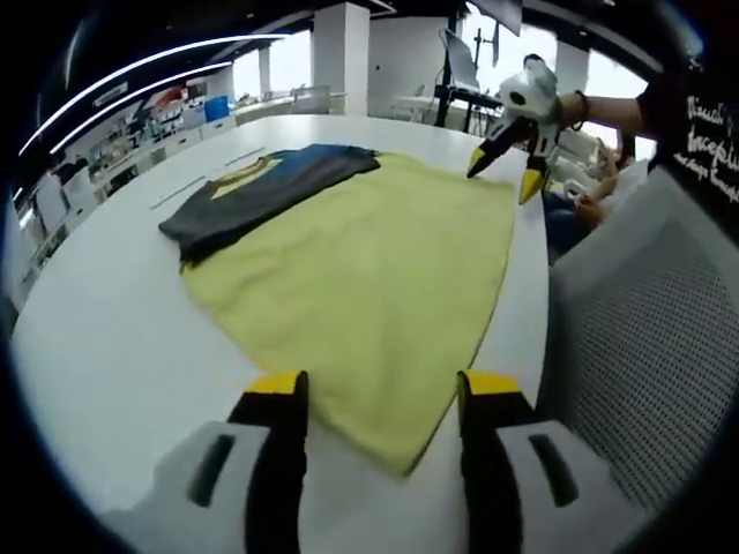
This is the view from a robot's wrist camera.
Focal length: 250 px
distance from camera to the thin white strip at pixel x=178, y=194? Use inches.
12.6 in
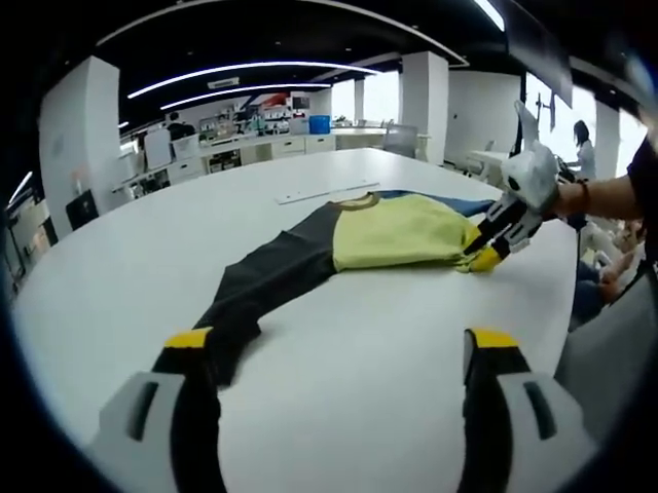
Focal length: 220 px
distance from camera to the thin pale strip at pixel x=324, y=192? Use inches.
21.6 in
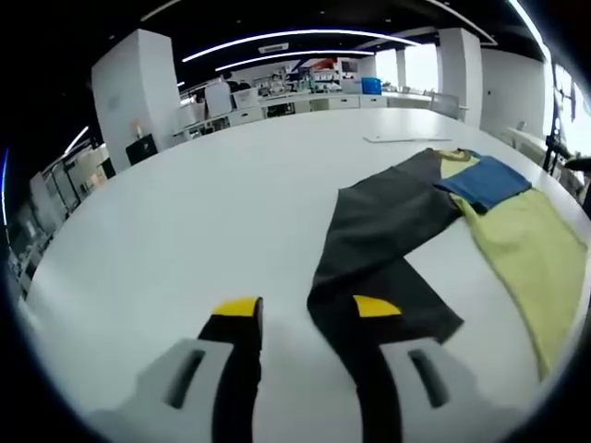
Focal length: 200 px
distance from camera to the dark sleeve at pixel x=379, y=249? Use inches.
6.5 in
